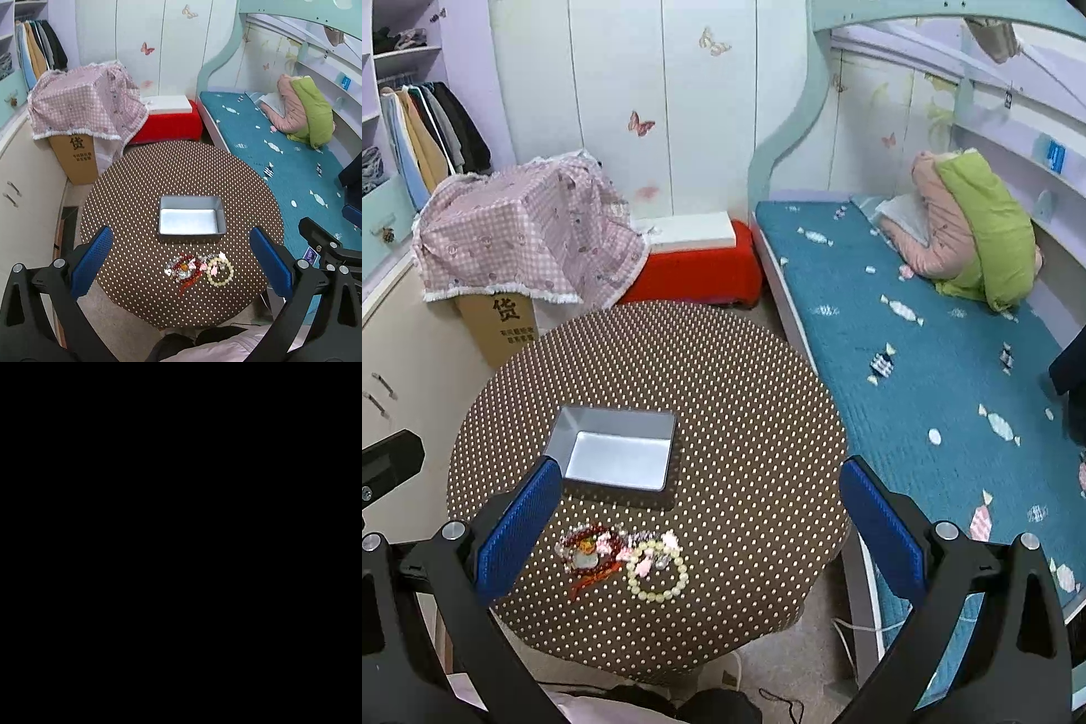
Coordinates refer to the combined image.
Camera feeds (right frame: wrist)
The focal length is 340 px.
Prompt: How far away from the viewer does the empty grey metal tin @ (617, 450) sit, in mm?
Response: 406 mm.

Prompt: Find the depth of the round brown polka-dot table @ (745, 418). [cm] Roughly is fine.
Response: The depth is 45 cm.

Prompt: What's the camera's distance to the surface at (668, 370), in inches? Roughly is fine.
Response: It's about 20 in away.

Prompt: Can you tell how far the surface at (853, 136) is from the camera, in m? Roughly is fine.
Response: Close to 1.33 m.

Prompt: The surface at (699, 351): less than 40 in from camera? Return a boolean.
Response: true

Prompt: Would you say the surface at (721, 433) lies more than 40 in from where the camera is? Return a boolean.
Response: false

